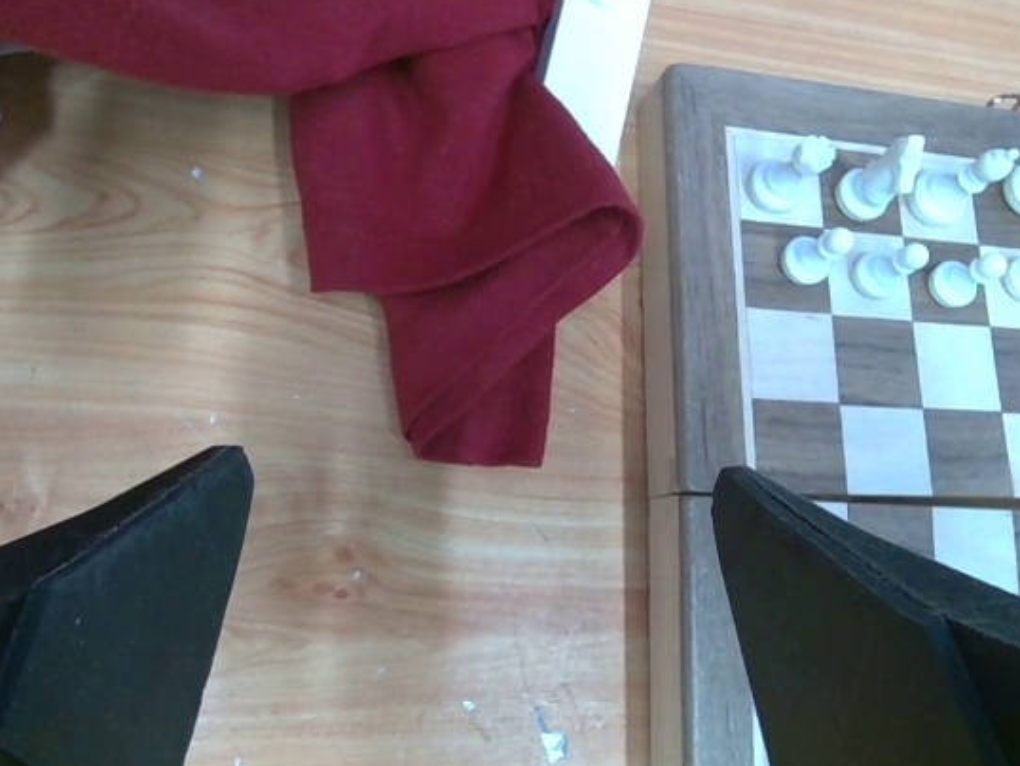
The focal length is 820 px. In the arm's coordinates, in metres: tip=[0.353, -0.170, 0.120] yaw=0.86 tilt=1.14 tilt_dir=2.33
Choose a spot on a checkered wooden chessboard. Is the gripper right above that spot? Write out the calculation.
Checkered wooden chessboard: pixel (1001, 397)
Where the gripper would land: (407, 522)
Error right in the image ≈ 0.194 m
Error up in the image ≈ 0.046 m
Image right, in the arm's axes = (cos(yaw), sin(yaw)) = (cos(0.86), sin(0.86)) = (0.652, 0.758)
Image up, in the arm's axes = (-sin(yaw), cos(yaw)) = (-0.758, 0.652)
Move = error right * image right + error up * image up = 0.194 * (0.652, 0.758) + 0.046 * (-0.758, 0.652) = (0.092, 0.177) m
Target = tip + move = (0.353, -0.170) + (0.092, 0.177) = (0.445, 0.007) m
Distance to move = sqrt(0.092^2 + 0.177^2) = 0.199 m
Lined up (within 0.02 m)? 0.199 >= 0.02, so no
